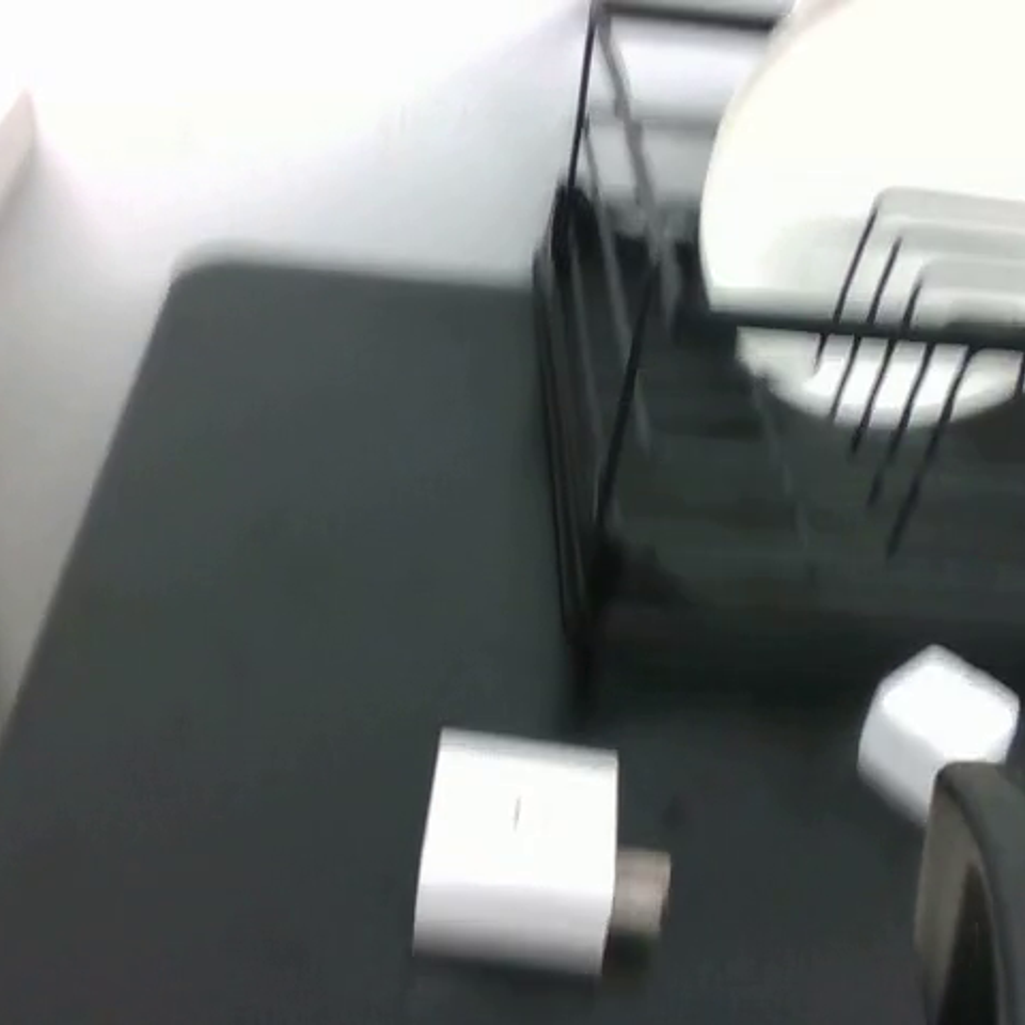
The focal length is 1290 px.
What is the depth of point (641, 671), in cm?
46.9
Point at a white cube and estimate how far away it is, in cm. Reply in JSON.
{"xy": [934, 729], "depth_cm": 42.2}
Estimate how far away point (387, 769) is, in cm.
42.0
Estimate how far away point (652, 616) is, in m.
0.469
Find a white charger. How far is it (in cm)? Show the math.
Pixel: (517, 848)
Opposite edges: (424, 839), (615, 865)
Size in pixels = sqrt((615 - 424)**2 + (865 - 839)**2) = 193 px
True size ~ 5.4 cm
Distance from the camera = focal length * true size / size in pixels = 1290 * 5.4 / 193 = 36.1 cm
